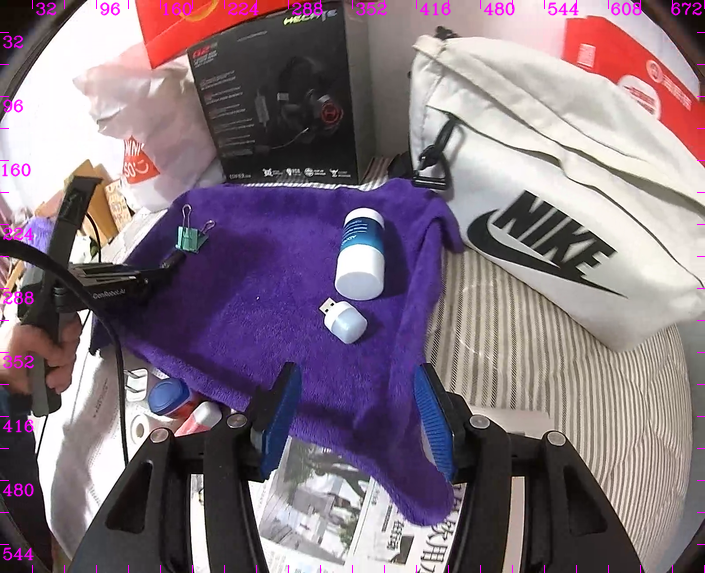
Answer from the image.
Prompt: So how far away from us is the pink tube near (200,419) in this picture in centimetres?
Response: 14.0 cm.

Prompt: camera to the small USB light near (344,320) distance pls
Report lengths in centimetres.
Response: 18.0 cm.

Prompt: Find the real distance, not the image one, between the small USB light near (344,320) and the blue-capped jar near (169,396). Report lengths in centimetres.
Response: 13.6 cm.

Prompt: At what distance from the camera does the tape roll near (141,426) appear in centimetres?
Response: 13.5 cm.

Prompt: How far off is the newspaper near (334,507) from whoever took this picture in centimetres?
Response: 13.1 cm.

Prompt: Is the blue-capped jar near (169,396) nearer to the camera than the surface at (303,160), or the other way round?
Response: The blue-capped jar near (169,396).

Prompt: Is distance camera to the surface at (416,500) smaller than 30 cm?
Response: Yes.

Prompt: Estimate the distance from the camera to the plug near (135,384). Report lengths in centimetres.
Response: 15.6 cm.

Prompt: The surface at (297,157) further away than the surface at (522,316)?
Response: Yes.

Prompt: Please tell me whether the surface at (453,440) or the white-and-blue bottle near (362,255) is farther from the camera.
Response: The white-and-blue bottle near (362,255).

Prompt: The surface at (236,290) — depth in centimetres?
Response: 23.0 cm.

